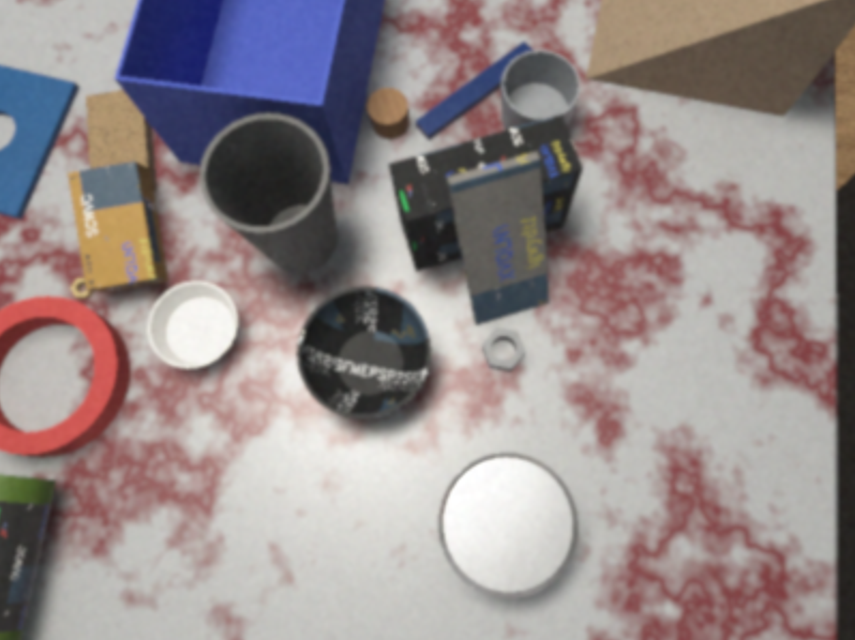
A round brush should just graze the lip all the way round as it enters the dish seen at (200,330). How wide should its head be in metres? 0.056
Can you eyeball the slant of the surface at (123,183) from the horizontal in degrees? 14
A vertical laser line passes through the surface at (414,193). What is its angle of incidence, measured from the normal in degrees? 0
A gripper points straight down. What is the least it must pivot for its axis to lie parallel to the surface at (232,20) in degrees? 89
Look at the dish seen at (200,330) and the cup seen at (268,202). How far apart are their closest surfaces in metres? 0.036
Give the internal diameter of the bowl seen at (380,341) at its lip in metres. 0.080
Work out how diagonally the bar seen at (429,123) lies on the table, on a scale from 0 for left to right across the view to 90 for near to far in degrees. 39
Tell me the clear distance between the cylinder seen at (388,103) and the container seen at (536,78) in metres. 0.066
